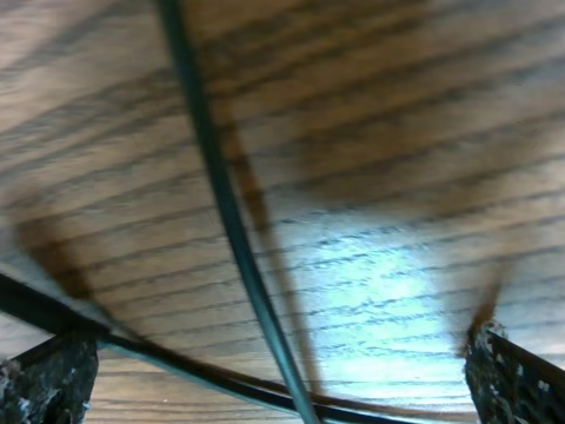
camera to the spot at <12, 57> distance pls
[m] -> 0.070
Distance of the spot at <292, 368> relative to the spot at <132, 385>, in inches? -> 2.1
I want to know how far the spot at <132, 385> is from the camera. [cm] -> 12.1
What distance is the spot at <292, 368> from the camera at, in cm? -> 10.6
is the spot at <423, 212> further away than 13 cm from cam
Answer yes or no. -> no
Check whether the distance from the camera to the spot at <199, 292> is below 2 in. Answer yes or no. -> no
